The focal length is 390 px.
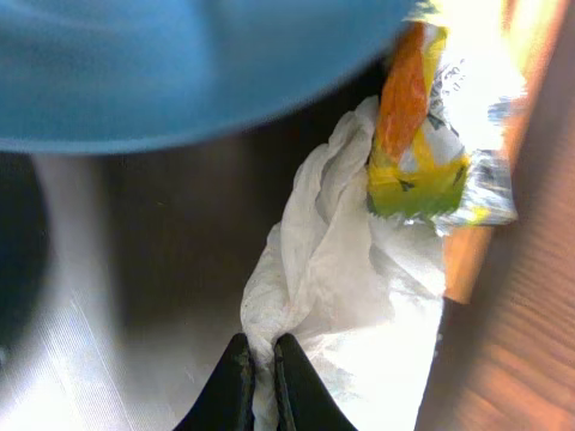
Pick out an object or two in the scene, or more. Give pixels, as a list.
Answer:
- crumpled white napkin [345,263]
- yellow-green snack wrapper [417,156]

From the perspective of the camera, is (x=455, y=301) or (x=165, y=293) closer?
(x=165, y=293)

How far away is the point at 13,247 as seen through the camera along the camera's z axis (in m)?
0.106

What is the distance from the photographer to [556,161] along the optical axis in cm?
18.1

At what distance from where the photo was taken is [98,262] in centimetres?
11.4

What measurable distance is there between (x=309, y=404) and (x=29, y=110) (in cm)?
8.1

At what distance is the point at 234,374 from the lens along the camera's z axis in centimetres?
7.1

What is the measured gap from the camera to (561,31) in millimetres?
177

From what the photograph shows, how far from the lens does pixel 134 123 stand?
0.269 feet

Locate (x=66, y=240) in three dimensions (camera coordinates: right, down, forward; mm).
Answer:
(-65, 7, 111)

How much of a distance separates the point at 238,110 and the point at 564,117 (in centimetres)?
16.6

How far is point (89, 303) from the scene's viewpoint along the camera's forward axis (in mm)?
113

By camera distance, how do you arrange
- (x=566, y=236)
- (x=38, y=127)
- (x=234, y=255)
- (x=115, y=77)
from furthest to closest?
(x=566, y=236), (x=234, y=255), (x=115, y=77), (x=38, y=127)

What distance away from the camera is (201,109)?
0.299 ft

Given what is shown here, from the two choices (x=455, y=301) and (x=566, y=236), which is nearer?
(x=455, y=301)

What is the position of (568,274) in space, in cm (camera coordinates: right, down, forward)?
(13.0, 2.8, 18.7)

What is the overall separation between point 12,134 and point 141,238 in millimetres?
55

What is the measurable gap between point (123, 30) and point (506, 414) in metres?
0.214
